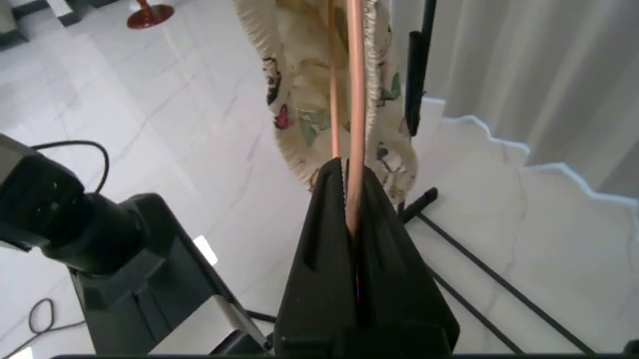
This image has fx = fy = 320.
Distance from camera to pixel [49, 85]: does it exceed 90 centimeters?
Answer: yep
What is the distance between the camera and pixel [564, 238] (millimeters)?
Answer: approximately 1089 millimeters
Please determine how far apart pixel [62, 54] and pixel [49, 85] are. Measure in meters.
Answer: approximately 0.441 meters
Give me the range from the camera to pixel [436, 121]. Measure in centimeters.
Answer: approximately 151.0 centimeters
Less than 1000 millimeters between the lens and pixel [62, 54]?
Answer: nope
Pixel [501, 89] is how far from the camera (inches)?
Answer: approximately 49.2 inches
